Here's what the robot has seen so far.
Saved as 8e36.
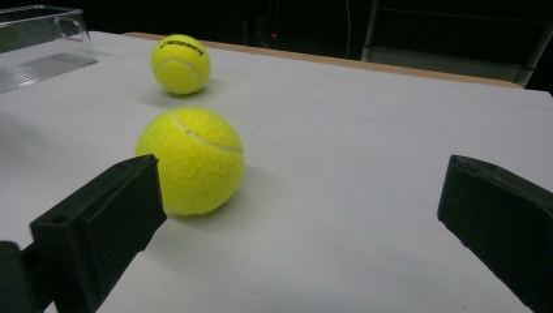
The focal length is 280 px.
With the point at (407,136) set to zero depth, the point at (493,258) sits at -19.3 cm.
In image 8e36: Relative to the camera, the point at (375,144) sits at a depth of 25.6 cm.
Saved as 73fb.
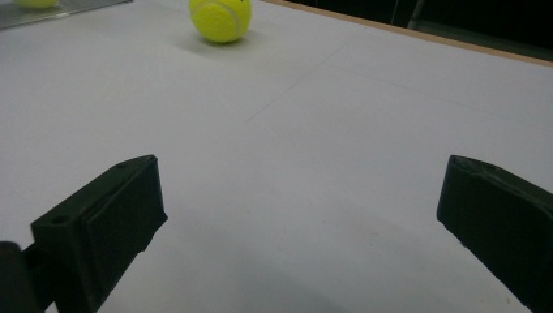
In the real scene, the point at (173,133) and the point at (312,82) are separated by 13.6 cm, point to point.
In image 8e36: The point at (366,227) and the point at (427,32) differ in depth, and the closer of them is the point at (366,227).
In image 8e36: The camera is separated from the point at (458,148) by 25.1 cm.
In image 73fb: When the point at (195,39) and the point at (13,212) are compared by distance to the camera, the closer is the point at (13,212).
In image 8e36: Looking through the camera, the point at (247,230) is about 17.8 cm away.
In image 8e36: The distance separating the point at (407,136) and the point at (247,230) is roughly 17.9 cm.
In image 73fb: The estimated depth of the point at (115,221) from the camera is 6.6 cm.
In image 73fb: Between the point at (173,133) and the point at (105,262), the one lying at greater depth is the point at (173,133).
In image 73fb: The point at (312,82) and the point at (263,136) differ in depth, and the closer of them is the point at (263,136).
